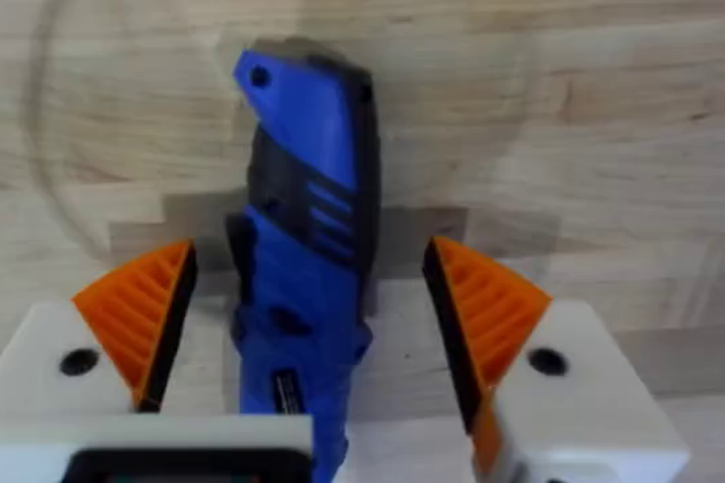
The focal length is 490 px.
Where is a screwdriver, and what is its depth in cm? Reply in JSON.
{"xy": [309, 175], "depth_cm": 15.6}
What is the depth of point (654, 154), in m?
0.197
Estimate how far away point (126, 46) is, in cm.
17.1
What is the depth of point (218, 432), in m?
0.104
